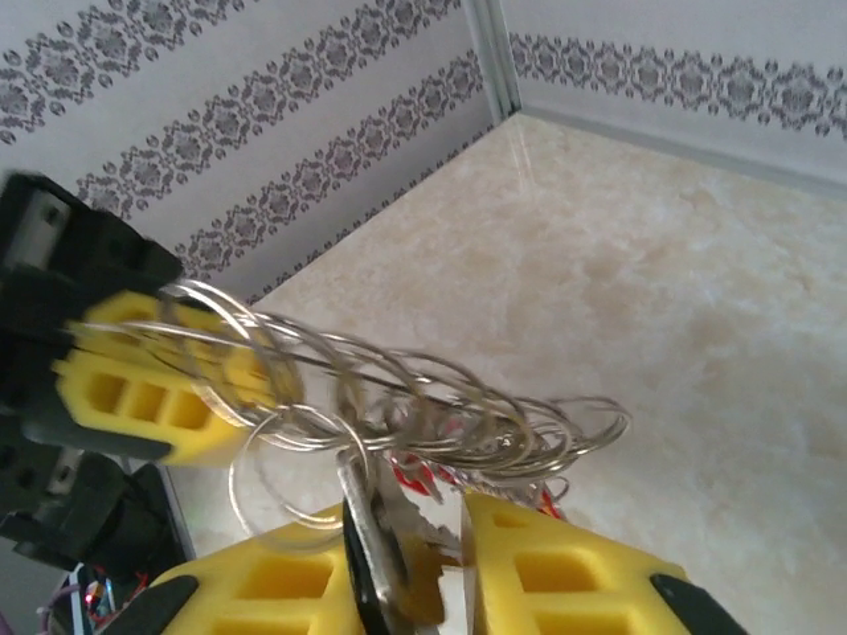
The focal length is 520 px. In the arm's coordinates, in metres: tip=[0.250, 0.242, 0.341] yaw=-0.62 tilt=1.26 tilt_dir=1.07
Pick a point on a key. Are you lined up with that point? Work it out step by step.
Key: pixel (377, 549)
Going straight down, the gripper lands at: (427, 519)
Offset right in the image ≈ -0.001 m
Offset up in the image ≈ -0.013 m
Image right, in the arm's axes = (cos(yaw), sin(yaw)) = (cos(-0.62), sin(-0.62)) = (0.814, -0.581)
Image up, in the arm's axes = (-sin(yaw), cos(yaw)) = (0.581, 0.814)
Move = offset right * image right + offset up * image up = -0.001 * (0.814, -0.581) + (-0.013) * (0.581, 0.814) = (-0.008, -0.010) m
New position = tip + move = (0.250, 0.242) + (-0.008, -0.010) = (0.242, 0.232) m
Length of the move = sqrt((-0.008)^2 + (-0.010)^2) = 0.013 m
Lined up (within 0.02 m)? 0.013 < 0.02, so yes
